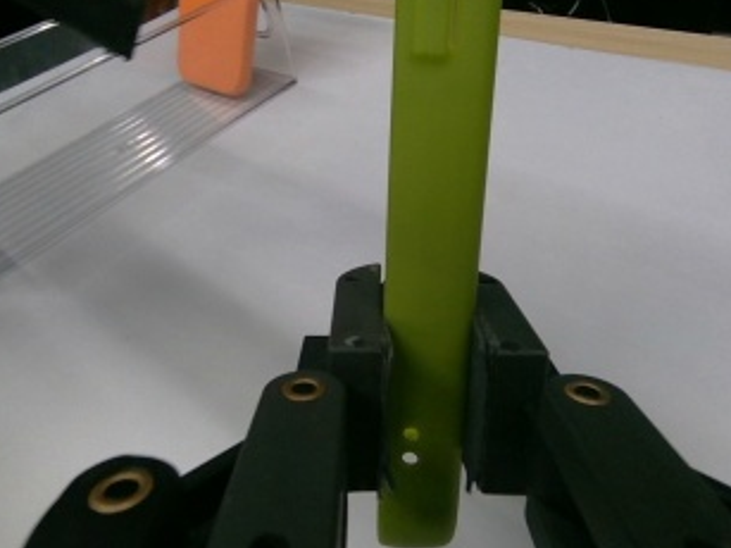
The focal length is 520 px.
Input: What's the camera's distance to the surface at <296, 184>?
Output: Close to 28.9 cm.
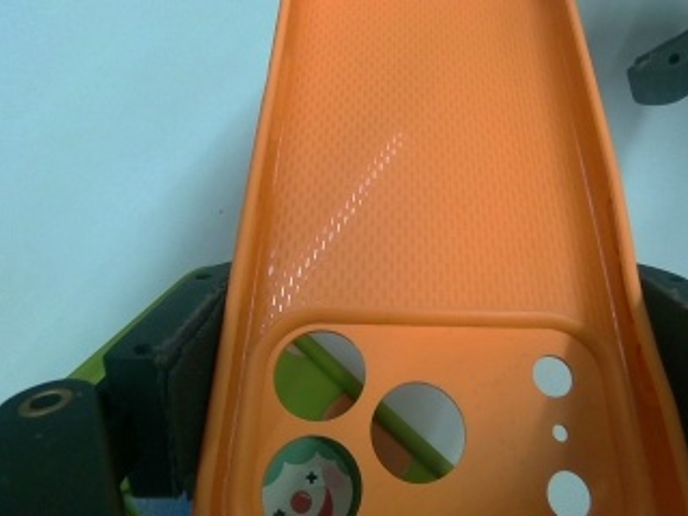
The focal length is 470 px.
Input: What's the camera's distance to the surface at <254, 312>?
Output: Close to 8.2 cm.
